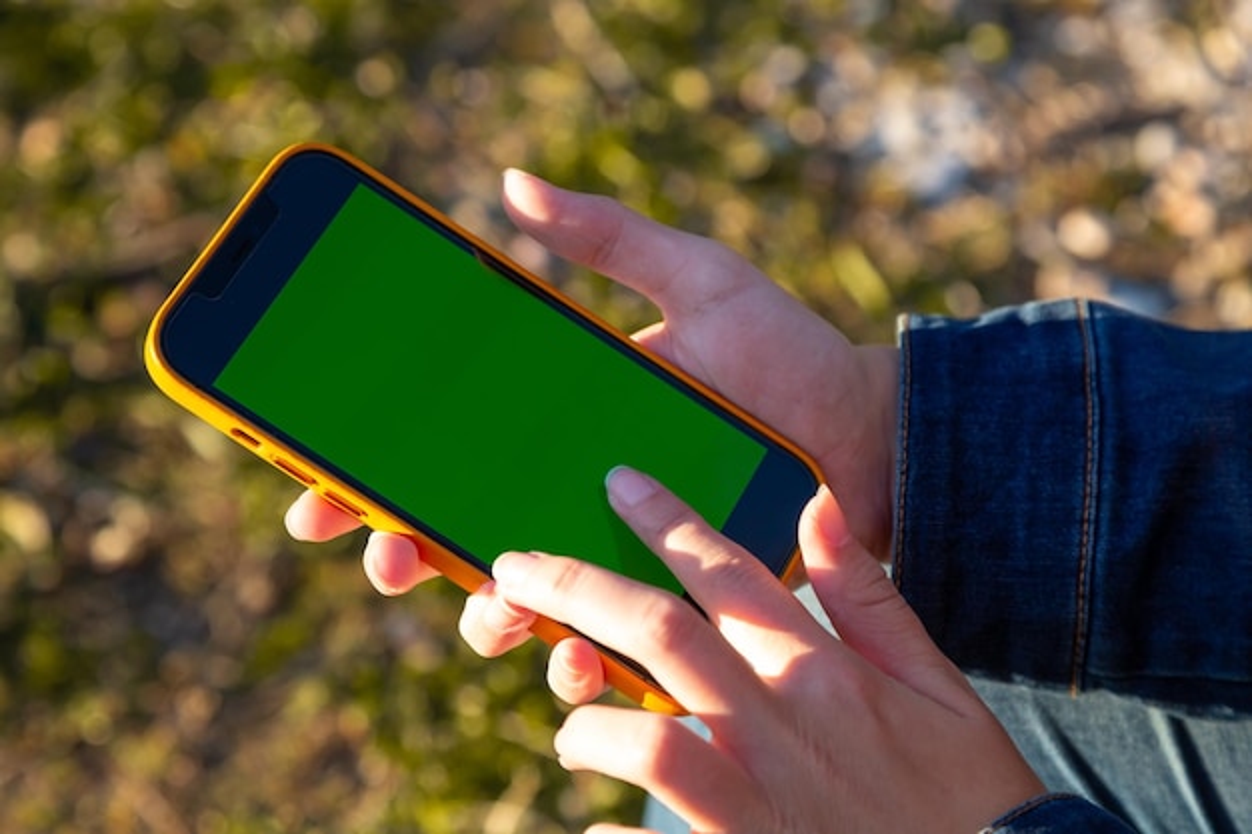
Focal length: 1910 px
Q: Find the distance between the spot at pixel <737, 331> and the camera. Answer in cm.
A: 47 centimeters
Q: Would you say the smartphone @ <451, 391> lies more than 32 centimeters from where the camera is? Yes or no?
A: yes
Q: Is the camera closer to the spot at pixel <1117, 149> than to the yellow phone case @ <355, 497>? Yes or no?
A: no
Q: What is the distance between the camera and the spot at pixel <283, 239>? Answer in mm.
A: 435 millimeters
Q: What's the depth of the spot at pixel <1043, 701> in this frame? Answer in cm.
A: 45 centimeters
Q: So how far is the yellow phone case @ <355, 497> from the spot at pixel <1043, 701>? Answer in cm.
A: 17 centimeters
